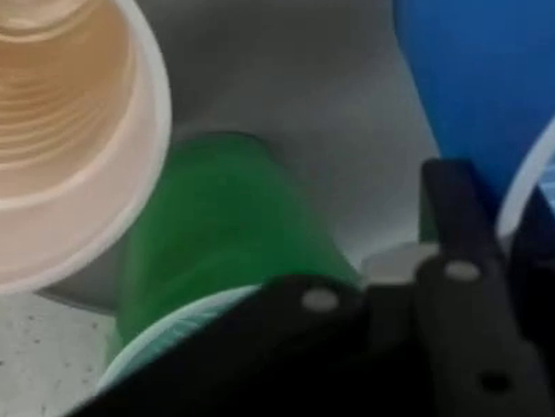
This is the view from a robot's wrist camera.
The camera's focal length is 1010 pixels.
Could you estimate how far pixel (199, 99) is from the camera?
13.5 in.
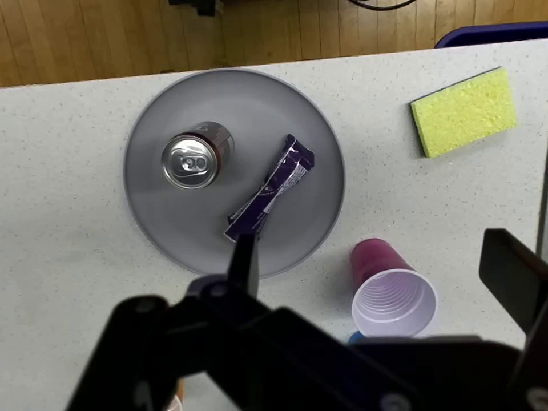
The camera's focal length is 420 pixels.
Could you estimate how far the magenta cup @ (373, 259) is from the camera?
18.5 in.
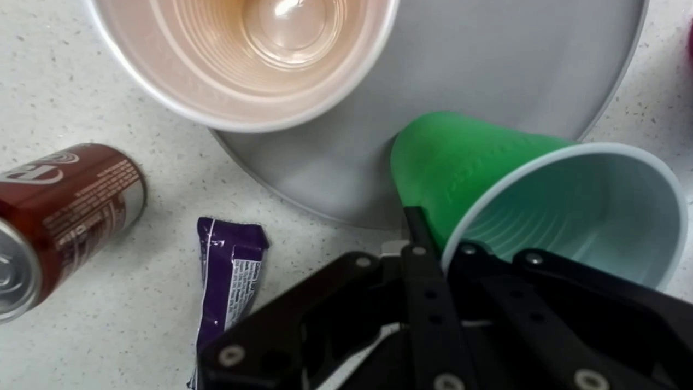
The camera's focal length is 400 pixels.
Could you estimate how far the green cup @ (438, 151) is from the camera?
6.8 in.
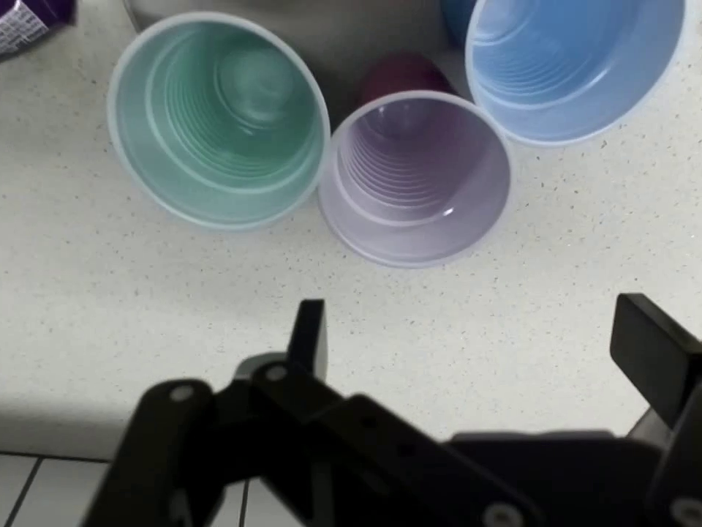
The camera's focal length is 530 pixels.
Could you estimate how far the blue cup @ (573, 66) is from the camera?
10.5 in.
